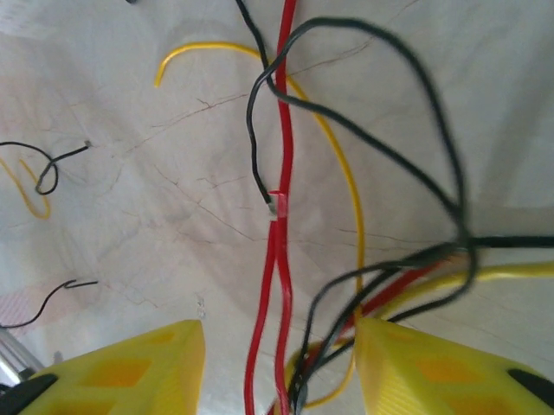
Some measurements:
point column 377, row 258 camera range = 10 cm.
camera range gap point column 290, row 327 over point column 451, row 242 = 4 cm.
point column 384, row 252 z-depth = 10 cm.
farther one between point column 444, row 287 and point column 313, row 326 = Point column 313, row 326.
